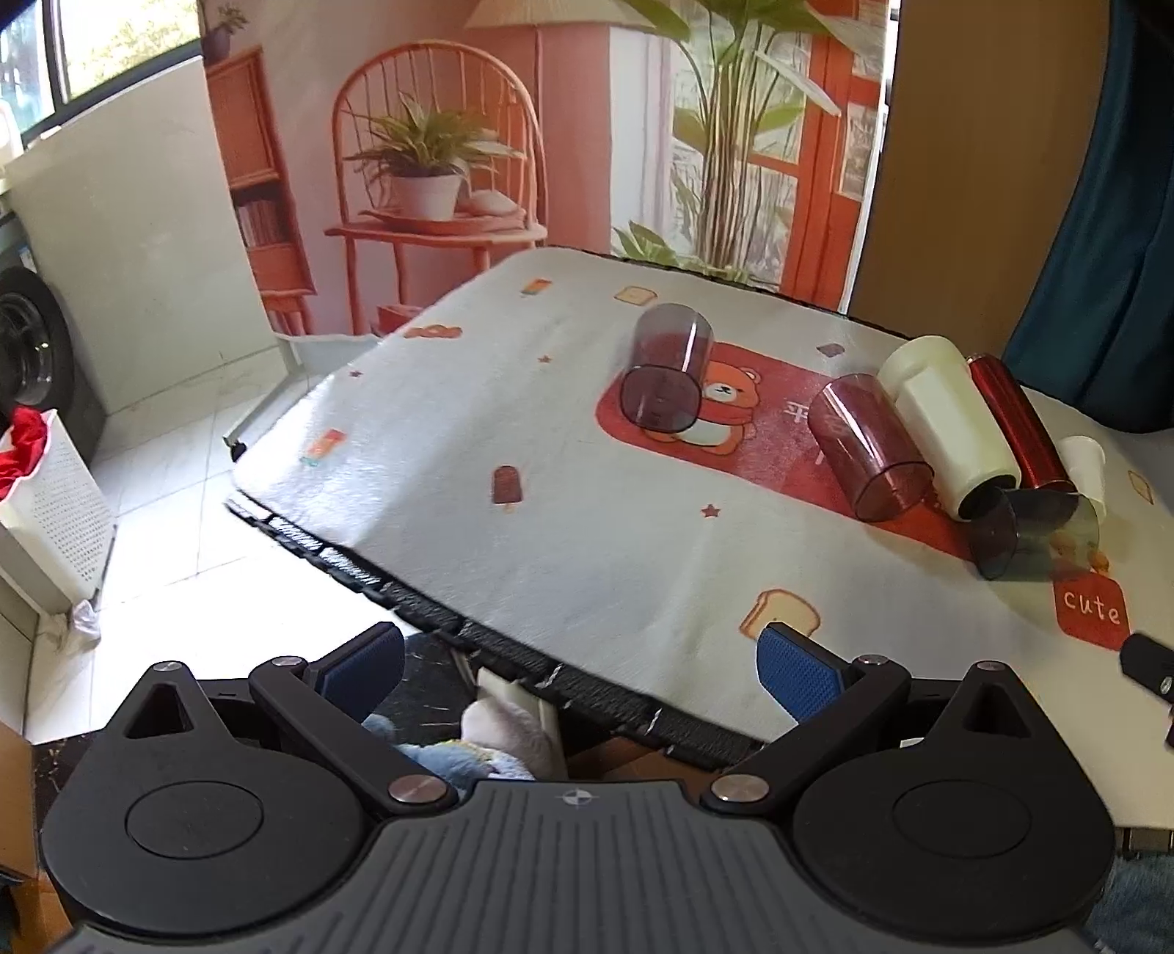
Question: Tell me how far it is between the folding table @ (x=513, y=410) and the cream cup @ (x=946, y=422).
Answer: Approximately 341 millimetres.

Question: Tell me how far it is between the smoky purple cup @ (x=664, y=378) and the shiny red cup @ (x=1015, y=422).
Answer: Approximately 321 millimetres.

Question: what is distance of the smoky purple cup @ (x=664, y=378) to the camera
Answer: 385 millimetres from the camera.

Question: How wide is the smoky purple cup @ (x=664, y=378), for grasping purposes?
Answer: Around 57 millimetres across.

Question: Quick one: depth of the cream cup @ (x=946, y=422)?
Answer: The cream cup @ (x=946, y=422) sits about 339 millimetres away.

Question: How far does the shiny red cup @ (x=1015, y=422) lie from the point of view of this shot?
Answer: That's 365 millimetres.

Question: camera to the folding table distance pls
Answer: I'd estimate 438 millimetres.

